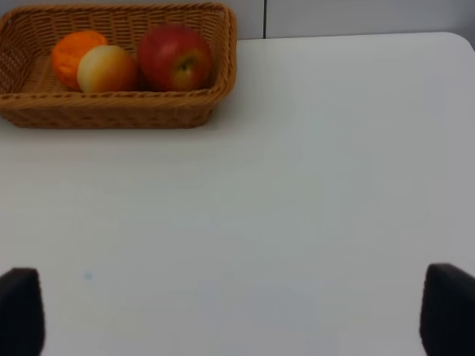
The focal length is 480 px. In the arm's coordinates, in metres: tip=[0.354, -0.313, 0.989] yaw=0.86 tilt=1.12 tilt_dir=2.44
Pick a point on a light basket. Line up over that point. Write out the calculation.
Light basket: pixel (101, 110)
Spot straight below the gripper: below the image
Gap right in the image ≈ -0.133 m
Gap up in the image ≈ 0.333 m
Image right, in the arm's axes = (cos(yaw), sin(yaw)) = (cos(0.86), sin(0.86)) = (0.652, 0.758)
Image up, in the arm's axes = (-sin(yaw), cos(yaw)) = (-0.758, 0.652)
Move = gap right × image right + gap up × image up = -0.133 × (0.652, 0.758) + 0.333 × (-0.758, 0.652) = (-0.339, 0.116) m
Goal = tip + move = (0.354, -0.313) + (-0.339, 0.116) = (0.015, -0.197) m
Distance to move = √((-0.339)² + 0.116²) = 0.358 m
Already lined up (within 0.02 m)? 0.358 ≥ 0.02, so no
